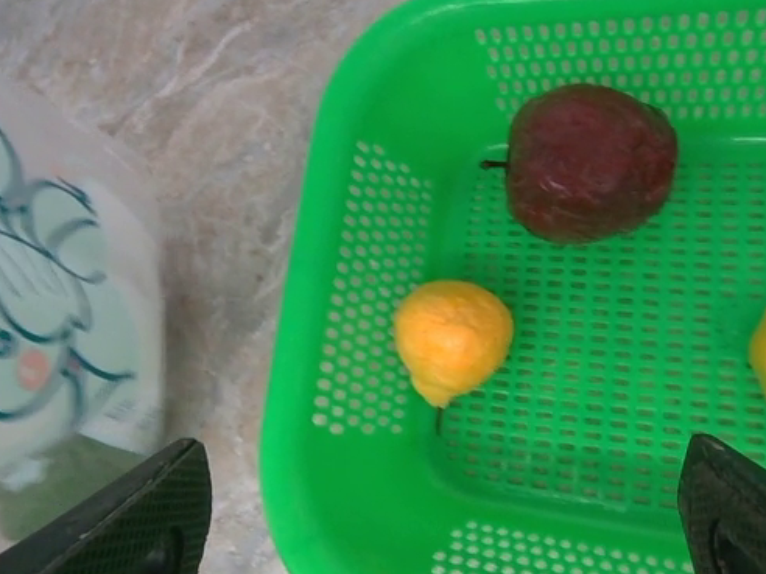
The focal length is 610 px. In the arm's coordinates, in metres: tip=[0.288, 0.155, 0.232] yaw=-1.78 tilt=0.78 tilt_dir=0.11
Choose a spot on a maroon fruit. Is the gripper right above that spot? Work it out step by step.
Maroon fruit: at (592, 164)
Going straight down, the gripper lands at: (579, 437)
Offset right in the picture ≈ 0.019 m
Offset up in the picture ≈ 0.112 m
Picture right, in the arm's axes = (cos(yaw), sin(yaw)) = (cos(-1.78), sin(-1.78)) = (-0.208, -0.978)
Picture up, in the arm's axes = (-sin(yaw), cos(yaw)) = (0.978, -0.208)
Move = offset right × picture right + offset up × picture up = 0.019 × (-0.208, -0.978) + 0.112 × (0.978, -0.208) = (0.106, -0.042) m
New position = tip + move = (0.288, 0.155) + (0.106, -0.042) = (0.394, 0.113) m
Length of the move = √(0.106² + (-0.042)²) = 0.114 m
Lined up (within 0.02 m)? 0.114 ≥ 0.02, so no
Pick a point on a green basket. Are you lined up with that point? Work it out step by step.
Green basket: at (298, 388)
Going straight down, the gripper lands at: (579, 437)
Offset right in the picture ≈ -0.102 m
Offset up in the picture ≈ 0.021 m
Picture right, in the arm's axes = (cos(yaw), sin(yaw)) = (cos(-1.78), sin(-1.78)) = (-0.208, -0.978)
Picture up, in the arm's axes = (-sin(yaw), cos(yaw)) = (0.978, -0.208)
Move = offset right × picture right + offset up × picture up = -0.102 × (-0.208, -0.978) + 0.021 × (0.978, -0.208) = (0.042, 0.095) m
New position = tip + move = (0.288, 0.155) + (0.042, 0.095) = (0.330, 0.250) m
Length of the move = √(0.042² + 0.095²) = 0.104 m
Lined up (within 0.02 m)? 0.104 ≥ 0.02, so no
